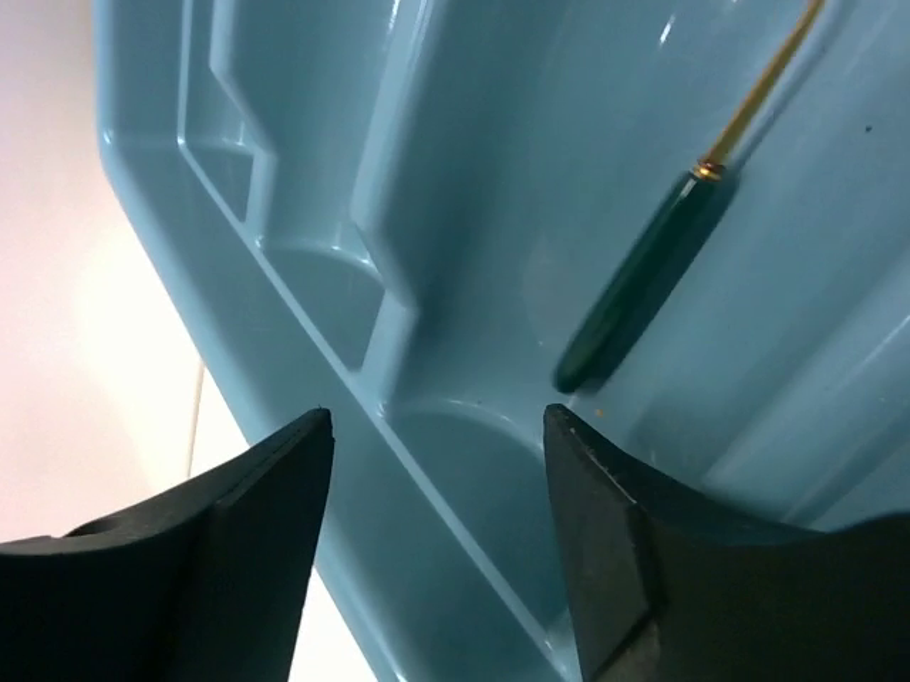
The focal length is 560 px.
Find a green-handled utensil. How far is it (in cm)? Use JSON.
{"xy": [680, 226], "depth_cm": 15.3}
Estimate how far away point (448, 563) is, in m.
0.182
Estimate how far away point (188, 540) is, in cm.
7.1
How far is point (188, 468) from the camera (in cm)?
65.0
